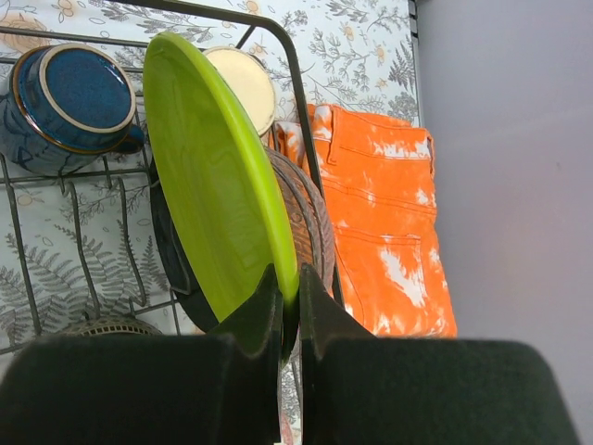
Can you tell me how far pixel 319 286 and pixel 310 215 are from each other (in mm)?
92

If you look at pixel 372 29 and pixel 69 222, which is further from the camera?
pixel 372 29

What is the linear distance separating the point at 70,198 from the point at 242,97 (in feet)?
0.512

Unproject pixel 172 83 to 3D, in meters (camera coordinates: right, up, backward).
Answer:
(-0.058, 0.067, -0.170)

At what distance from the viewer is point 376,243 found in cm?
40.3

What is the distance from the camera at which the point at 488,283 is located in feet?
1.642

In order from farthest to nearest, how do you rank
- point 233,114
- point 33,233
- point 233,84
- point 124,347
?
point 33,233
point 233,84
point 233,114
point 124,347

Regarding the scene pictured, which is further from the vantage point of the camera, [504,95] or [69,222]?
[504,95]

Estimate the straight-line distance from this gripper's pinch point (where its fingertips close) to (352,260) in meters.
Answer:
0.219

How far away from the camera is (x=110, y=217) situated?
11.53 inches

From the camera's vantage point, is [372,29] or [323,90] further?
[372,29]

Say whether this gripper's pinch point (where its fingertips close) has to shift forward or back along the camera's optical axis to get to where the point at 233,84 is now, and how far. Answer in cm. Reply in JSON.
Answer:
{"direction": "forward", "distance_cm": 9.1}

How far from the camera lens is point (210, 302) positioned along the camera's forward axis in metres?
0.217

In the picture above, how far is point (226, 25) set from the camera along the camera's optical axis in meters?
0.364

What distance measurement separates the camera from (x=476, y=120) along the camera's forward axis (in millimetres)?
509

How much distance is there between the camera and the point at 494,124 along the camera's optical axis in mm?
490

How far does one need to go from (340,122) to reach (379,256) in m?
0.149

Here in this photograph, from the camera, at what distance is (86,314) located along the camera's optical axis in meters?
0.276

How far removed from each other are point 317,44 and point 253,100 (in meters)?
0.230

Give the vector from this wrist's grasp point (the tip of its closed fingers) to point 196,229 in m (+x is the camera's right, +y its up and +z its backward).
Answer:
(-0.057, 0.017, -0.063)

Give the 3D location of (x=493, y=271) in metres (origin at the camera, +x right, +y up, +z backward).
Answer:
(0.269, -0.061, -0.495)

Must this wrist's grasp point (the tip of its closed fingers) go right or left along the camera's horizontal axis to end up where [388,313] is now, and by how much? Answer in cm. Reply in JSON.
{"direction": "right", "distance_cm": 9.1}

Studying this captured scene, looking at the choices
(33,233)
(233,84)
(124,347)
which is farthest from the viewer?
(33,233)

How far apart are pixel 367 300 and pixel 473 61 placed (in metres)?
0.395

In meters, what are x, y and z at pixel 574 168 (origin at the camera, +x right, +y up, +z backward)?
(0.322, 0.068, -0.418)

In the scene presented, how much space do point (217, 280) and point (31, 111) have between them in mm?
130

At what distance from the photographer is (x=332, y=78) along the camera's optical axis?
0.439 m
